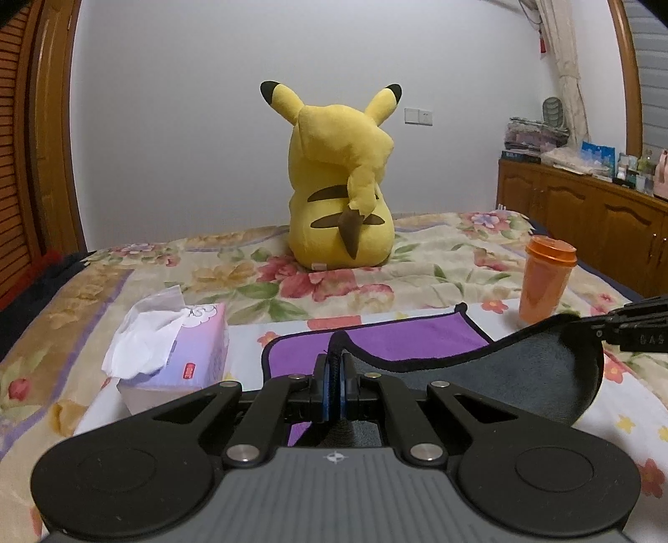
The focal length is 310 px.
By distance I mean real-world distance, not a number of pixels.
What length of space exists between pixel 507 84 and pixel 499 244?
4.793 ft

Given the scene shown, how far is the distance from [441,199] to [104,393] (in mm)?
1844

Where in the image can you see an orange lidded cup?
[545, 284]

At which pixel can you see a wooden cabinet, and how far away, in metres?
(585, 226), 1.120 metres

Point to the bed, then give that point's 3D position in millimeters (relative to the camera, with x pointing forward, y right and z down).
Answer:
(439, 259), at (703, 238, -69)

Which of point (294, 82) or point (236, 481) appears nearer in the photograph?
point (236, 481)

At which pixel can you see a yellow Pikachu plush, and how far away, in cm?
(340, 184), 60.3 cm

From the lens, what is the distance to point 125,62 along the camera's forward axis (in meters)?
1.01

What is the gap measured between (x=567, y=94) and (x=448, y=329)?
1.84m

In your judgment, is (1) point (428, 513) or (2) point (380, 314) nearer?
(1) point (428, 513)

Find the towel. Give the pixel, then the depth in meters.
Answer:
(401, 341), 0.387 meters

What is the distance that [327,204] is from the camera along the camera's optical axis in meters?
0.61

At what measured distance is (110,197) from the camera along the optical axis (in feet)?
4.34

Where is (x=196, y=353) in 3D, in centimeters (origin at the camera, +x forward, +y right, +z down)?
(27.4, -13.6, 6.3)

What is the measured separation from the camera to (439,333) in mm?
400

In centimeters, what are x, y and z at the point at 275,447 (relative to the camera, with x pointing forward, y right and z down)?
(6.4, -1.4, 3.7)

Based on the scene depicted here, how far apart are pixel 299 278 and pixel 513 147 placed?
1.75m

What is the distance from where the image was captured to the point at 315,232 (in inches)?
24.10

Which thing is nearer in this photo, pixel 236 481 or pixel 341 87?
pixel 236 481

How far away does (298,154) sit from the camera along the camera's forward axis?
1.986 feet

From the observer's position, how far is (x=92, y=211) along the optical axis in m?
1.32

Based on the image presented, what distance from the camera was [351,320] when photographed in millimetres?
436

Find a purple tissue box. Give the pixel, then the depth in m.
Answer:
(180, 355), 0.265 m
